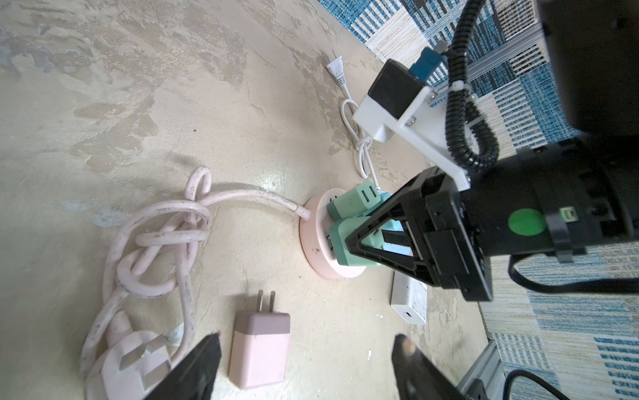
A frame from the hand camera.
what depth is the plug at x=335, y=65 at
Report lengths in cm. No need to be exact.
40 centimeters
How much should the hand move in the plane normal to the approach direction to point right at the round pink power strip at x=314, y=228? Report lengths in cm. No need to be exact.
Right: 1 centimeter; down: 5 centimeters
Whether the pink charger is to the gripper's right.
No
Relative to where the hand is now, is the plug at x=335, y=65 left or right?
Right
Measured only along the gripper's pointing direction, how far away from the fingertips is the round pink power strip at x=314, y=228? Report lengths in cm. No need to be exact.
14 centimeters
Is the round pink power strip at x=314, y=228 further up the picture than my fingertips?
Yes
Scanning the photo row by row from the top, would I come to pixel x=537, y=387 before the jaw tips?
No
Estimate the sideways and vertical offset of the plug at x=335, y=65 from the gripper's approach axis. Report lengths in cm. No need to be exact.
Right: 6 centimeters and up: 10 centimeters
